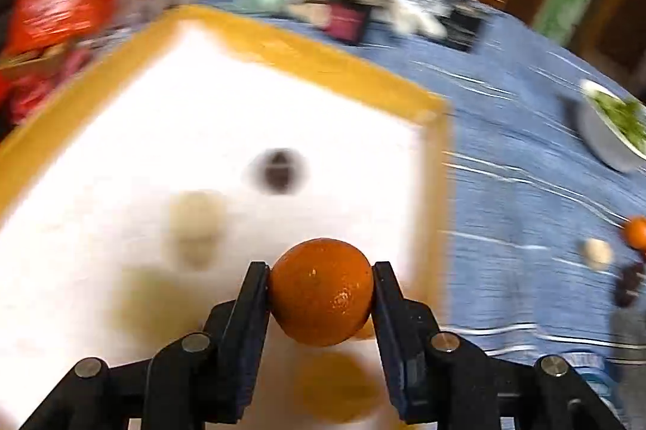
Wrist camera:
Verify: width of the orange at column 320, row 285 > 4 centimeters? Answer yes or no.
=> no
How far does the orange at column 320, row 285 sit from the yellow-rimmed white tray at column 52, row 266?
=> 14.8 centimeters
How far does the yellow-rimmed white tray lie from the point of view of this shot?
=> 14.8 centimeters
